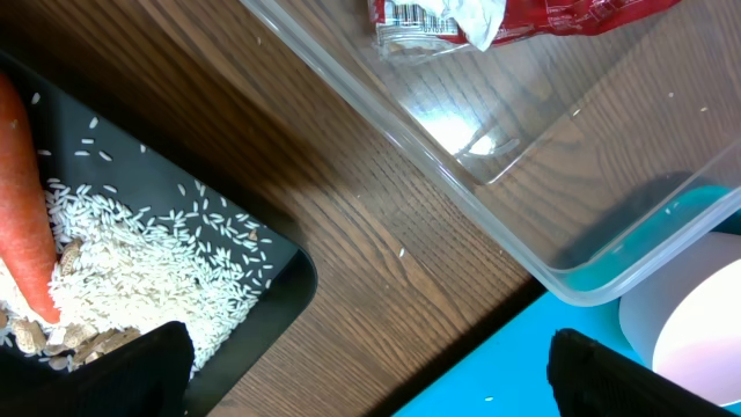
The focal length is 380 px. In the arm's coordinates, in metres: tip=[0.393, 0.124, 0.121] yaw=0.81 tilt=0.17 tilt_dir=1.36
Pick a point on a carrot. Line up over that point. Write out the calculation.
Carrot: pixel (23, 198)
Going straight down, the gripper lands at: (338, 191)
Error right in the picture: about -0.146 m
Error up in the picture: about 0.009 m
Picture right, in the arm's axes = (cos(yaw), sin(yaw)) = (cos(0.81), sin(0.81)) = (0.689, 0.724)
Picture up, in the arm's axes = (-sin(yaw), cos(yaw)) = (-0.724, 0.689)
Move = error right * picture right + error up * picture up = -0.146 * (0.689, 0.724) + 0.009 * (-0.724, 0.689) = (-0.107, -0.100) m
Target = tip + move = (0.393, 0.124) + (-0.107, -0.100) = (0.286, 0.024) m
Length of the move = sqrt((-0.107)^2 + (-0.100)^2) = 0.146 m
Lined up to begin with (within 0.02 m)? 0.146 >= 0.02, so no
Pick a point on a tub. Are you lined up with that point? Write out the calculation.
Tub: pixel (556, 174)
Going straight down, the gripper lands at: (338, 191)
Error right in the picture: about 0.130 m
Error up in the picture: about 0.005 m
Picture right, in the arm's axes = (cos(yaw), sin(yaw)) = (cos(0.81), sin(0.81)) = (0.689, 0.724)
Picture up, in the arm's axes = (-sin(yaw), cos(yaw)) = (-0.724, 0.689)
Move = error right * picture right + error up * picture up = 0.130 * (0.689, 0.724) + 0.005 * (-0.724, 0.689) = (0.086, 0.098) m
Target = tip + move = (0.393, 0.124) + (0.086, 0.098) = (0.479, 0.222) m
Length of the move = sqrt(0.086^2 + 0.098^2) = 0.130 m
Lined up (within 0.02 m)? 0.130 >= 0.02, so no
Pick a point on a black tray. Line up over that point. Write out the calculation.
Black tray: pixel (290, 278)
Going straight down, the gripper lands at: (338, 191)
Error right in the picture: about -0.030 m
Error up in the picture: about -0.048 m
Picture right, in the arm's axes = (cos(yaw), sin(yaw)) = (cos(0.81), sin(0.81)) = (0.689, 0.724)
Picture up, in the arm's axes = (-sin(yaw), cos(yaw)) = (-0.724, 0.689)
Move = error right * picture right + error up * picture up = -0.030 * (0.689, 0.724) + (-0.048) * (-0.724, 0.689) = (0.014, -0.055) m
Target = tip + move = (0.393, 0.124) + (0.014, -0.055) = (0.407, 0.069) m
Length of the move = sqrt(0.014^2 + (-0.055)^2) = 0.057 m
Lined up to begin with (within 0.02 m)? 0.057 >= 0.02, so no
